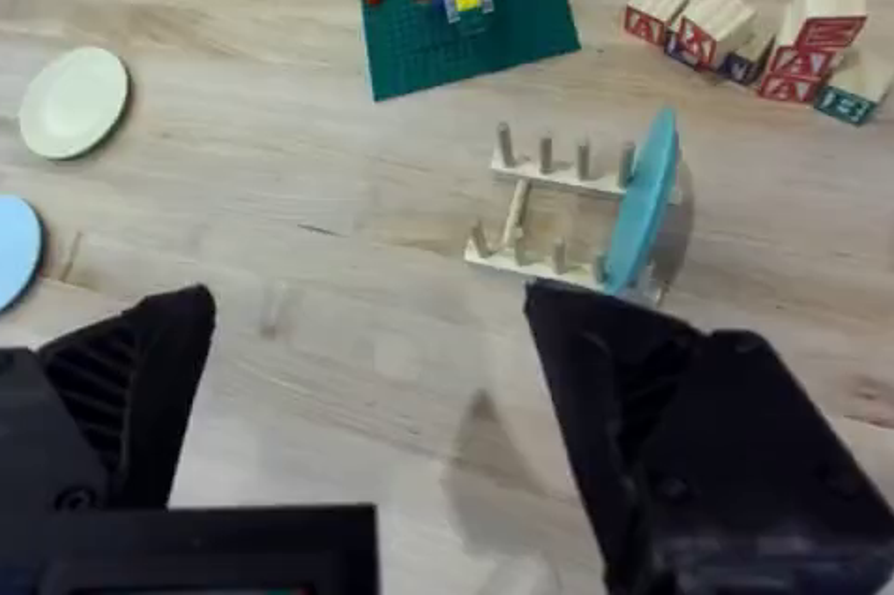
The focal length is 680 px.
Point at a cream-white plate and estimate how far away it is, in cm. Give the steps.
Location: (72, 107)
Endpoints: (29, 147), (118, 59)
Size in pixels = sqrt((118 - 29)^2 + (147 - 59)^2) = 125 px
True size: about 11.5 cm
Depth = focal length * true size / size in pixels = 680 * 11.5 / 125 = 62.6 cm
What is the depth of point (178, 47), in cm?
62.3
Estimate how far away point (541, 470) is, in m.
0.421
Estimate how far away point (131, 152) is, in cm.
59.8
